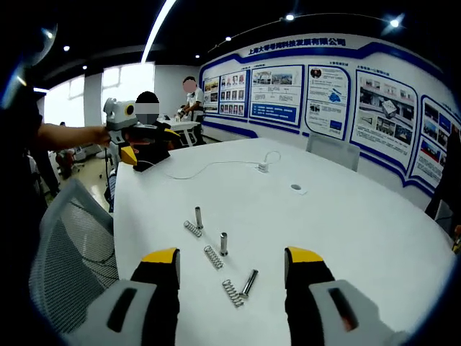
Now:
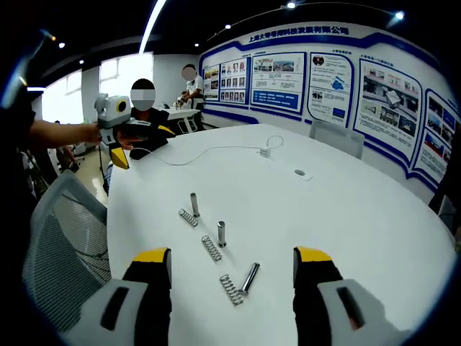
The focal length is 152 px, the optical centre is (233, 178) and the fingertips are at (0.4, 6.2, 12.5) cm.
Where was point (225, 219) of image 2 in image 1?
[227, 230]
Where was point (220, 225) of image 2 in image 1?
[222, 236]
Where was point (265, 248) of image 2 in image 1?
[263, 256]
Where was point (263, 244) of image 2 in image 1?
[261, 253]
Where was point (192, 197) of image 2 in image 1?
[197, 211]
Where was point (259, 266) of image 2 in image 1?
[257, 273]
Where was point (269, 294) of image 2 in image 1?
[266, 297]
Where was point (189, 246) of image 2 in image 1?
[193, 254]
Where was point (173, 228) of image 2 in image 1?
[178, 238]
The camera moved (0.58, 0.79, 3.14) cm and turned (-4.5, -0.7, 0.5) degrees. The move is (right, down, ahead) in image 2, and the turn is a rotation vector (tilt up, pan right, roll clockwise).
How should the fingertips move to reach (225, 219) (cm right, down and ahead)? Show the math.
Match in image 1: (227, 230)
Lens distortion: small
Without the rotation = (227, 230) rotated by (4.5, 0.7, -0.5) degrees = (229, 217)
Parallax in x = 229 - 225 = 4 px, too small to triangulate
Estimated depth ≈ 31.4 cm
Right of the camera ≈ -1.7 cm
Down from the camera ≈ 8.8 cm
From the fingertips = (right, down, depth) - fingertips = (-1.7, 8.8, 31.4) - (0.4, 6.2, 12.5) = (-2.1, 2.6, 18.9) cm
Between the fingers? no
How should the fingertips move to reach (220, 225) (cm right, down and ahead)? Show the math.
Match in image 1: (222, 236)
Lens distortion: small
Without the rotation = (222, 236) rotated by (4.5, 0.7, -0.5) degrees = (225, 223)
Parallax in x = 225 - 220 = 5 px, too small to triangulate
Estimated depth ≈ 22.7 cm
Right of the camera ≈ -2.0 cm
Down from the camera ≈ 7.3 cm
From the fingertips = (right, down, depth) - fingertips = (-2.0, 7.3, 22.7) - (0.4, 6.2, 12.5) = (-2.4, 1.1, 10.2) cm
Between the fingers? no
